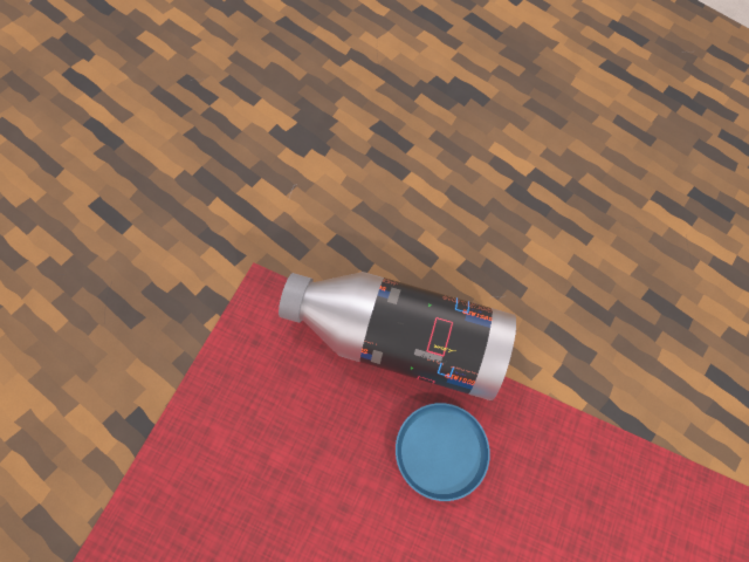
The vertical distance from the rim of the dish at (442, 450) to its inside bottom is 0.3 inches.
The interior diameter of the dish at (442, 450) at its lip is 2.2 inches.
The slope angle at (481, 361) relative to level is 30 degrees.
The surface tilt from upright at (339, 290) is 60 degrees.
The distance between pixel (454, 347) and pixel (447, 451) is 2.9 inches.
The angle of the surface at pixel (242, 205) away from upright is 90 degrees.
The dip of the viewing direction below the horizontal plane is 67 degrees.
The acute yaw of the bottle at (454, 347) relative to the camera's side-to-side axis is 16 degrees.
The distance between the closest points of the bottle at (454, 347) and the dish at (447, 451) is 0.4 inches.
